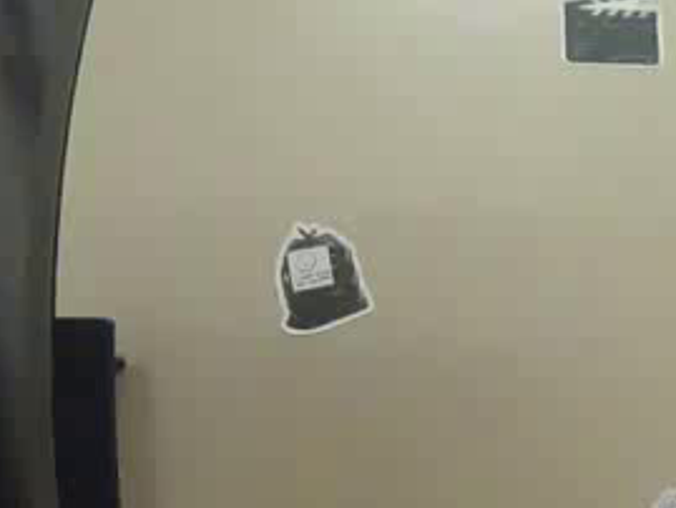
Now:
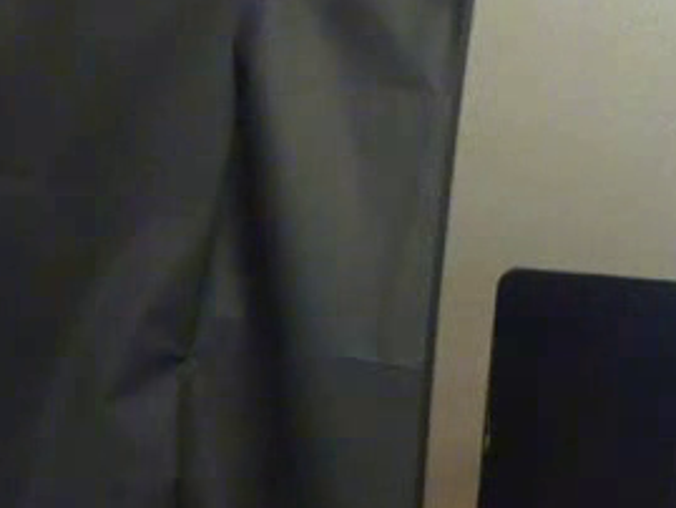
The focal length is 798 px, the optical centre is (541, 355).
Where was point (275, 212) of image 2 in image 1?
out of view
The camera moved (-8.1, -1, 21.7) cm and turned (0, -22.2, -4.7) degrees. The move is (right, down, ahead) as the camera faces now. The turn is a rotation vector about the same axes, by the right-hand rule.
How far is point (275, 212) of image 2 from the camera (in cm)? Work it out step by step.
In image 1: out of view, so can't triangulate
Estimated depth ≈ 86.2 cm
